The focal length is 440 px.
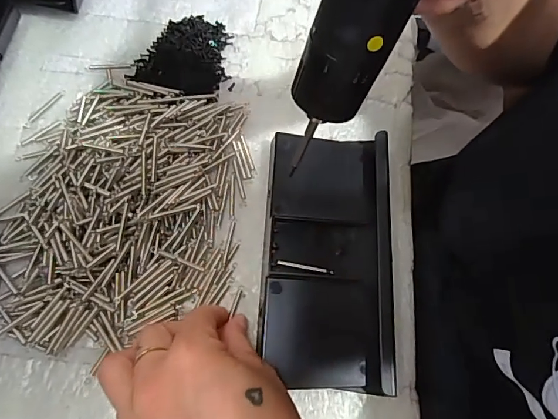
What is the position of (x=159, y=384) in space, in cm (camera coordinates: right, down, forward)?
(-5.2, 7.6, 19.2)

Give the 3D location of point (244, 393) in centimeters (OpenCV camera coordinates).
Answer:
(-1.5, 8.0, 19.2)

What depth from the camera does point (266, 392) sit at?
0.197 meters

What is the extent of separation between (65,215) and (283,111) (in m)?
0.170

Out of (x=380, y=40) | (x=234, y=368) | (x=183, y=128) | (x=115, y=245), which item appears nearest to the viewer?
(x=380, y=40)

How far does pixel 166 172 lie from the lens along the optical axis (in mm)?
294

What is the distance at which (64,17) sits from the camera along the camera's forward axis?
1.157 feet

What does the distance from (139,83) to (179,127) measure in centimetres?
5.0

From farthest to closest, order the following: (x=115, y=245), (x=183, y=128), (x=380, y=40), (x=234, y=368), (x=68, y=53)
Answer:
(x=68, y=53)
(x=183, y=128)
(x=115, y=245)
(x=234, y=368)
(x=380, y=40)

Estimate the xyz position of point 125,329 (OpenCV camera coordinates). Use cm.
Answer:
(-9.4, 7.4, 26.9)

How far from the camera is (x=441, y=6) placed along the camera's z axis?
187 mm

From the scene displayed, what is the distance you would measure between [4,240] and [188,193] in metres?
0.121

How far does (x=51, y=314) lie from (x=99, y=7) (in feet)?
0.808

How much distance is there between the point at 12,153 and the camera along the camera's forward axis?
314mm

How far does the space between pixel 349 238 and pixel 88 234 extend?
0.163 metres

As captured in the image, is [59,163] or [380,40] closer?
[380,40]

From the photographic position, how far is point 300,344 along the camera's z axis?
264 millimetres

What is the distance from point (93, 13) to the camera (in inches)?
14.01

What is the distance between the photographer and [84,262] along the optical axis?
0.267m

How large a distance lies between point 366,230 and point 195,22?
8.66 inches

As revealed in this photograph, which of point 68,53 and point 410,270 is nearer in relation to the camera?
point 410,270

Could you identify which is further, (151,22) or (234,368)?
(151,22)

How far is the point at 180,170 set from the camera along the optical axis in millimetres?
298
